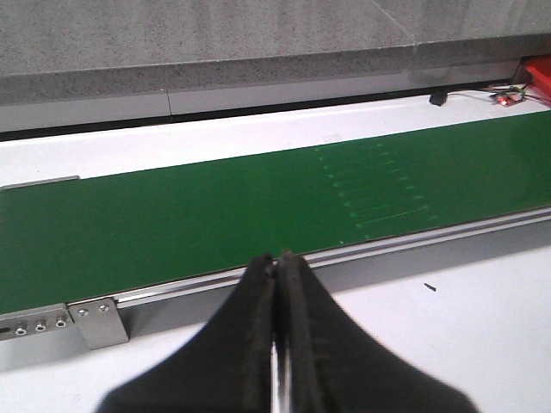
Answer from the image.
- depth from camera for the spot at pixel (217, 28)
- Around 653 mm
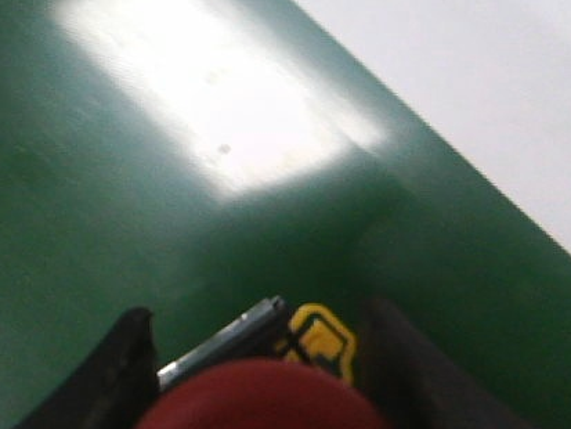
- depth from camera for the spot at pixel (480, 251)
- Around 185 mm
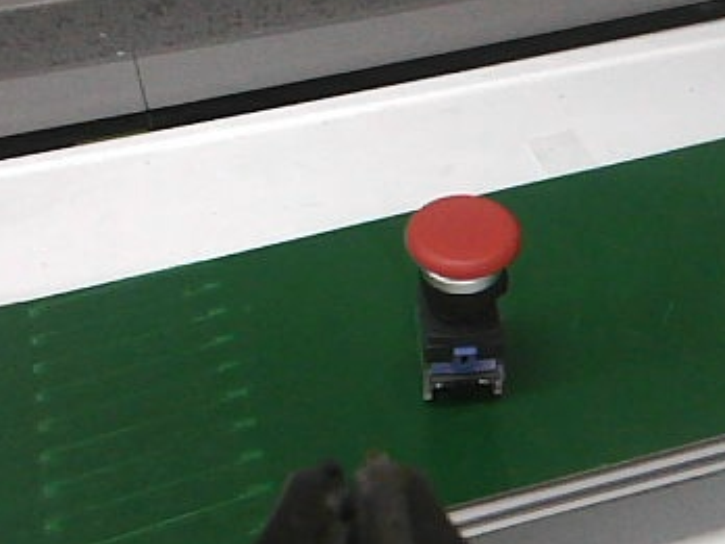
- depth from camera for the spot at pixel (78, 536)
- Around 353 mm
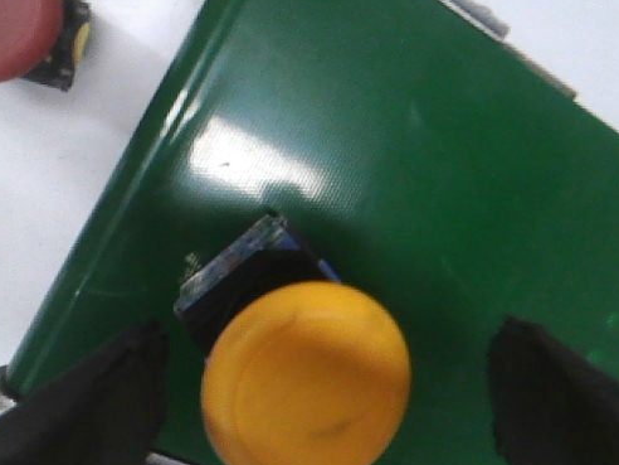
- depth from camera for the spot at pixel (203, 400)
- Around 126 mm
